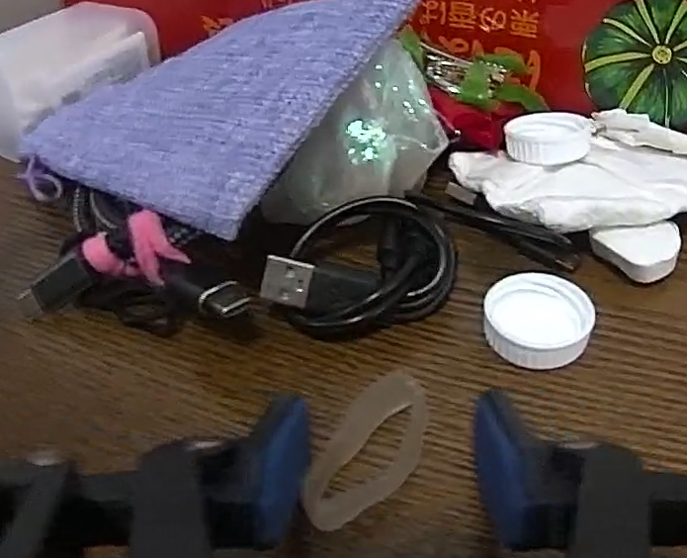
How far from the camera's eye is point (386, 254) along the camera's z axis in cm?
20.6

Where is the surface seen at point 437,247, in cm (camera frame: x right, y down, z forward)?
(2.6, -0.9, 20.7)

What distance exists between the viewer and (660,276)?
21.0 centimetres

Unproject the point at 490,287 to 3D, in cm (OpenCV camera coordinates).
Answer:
(4.4, 0.3, 21.6)

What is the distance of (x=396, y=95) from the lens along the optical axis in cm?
21.4

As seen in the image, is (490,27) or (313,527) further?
(490,27)

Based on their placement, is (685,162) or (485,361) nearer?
(485,361)

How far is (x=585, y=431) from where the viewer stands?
6.77 inches

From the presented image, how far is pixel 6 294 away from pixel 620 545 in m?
0.209

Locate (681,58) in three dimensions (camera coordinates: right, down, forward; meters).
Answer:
(0.130, -0.084, 0.253)

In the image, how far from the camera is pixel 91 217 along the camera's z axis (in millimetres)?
230

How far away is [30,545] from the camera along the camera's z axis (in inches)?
2.75

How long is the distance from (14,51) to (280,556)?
0.242 metres

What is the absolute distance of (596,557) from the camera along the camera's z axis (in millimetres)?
68

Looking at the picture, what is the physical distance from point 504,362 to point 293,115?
0.087 metres

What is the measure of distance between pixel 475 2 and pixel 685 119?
0.097 meters

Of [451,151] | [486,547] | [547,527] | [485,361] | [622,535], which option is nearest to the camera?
[622,535]

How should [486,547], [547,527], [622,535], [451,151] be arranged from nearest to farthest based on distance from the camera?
[622,535] → [547,527] → [486,547] → [451,151]

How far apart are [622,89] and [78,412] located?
0.228 m

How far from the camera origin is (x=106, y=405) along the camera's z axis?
187mm

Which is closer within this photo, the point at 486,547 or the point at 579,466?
the point at 579,466

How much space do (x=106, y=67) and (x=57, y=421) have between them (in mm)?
175

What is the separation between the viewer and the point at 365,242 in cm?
23.4
